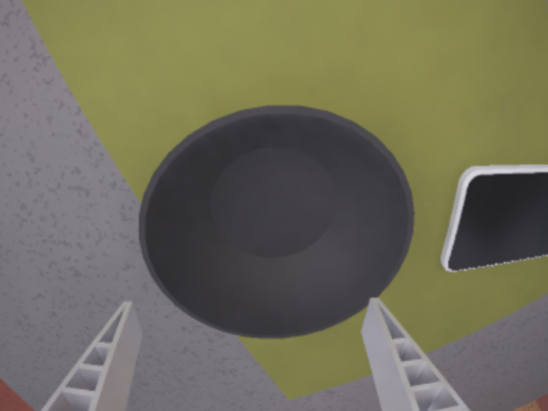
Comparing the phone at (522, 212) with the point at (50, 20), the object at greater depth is the phone at (522, 212).
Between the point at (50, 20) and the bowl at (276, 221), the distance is 155 millimeters.
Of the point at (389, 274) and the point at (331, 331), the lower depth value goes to the point at (389, 274).
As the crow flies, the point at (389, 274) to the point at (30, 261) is 221 millimeters.
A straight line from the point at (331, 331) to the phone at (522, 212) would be 155 millimeters long.
